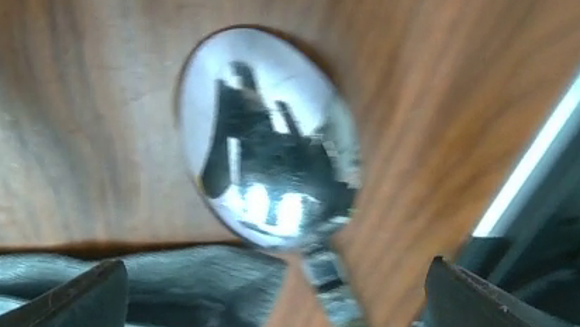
With a tolerance of 0.9 in, is the gripper pointed at the shiny metal spoon at x=268, y=133?
Answer:
no
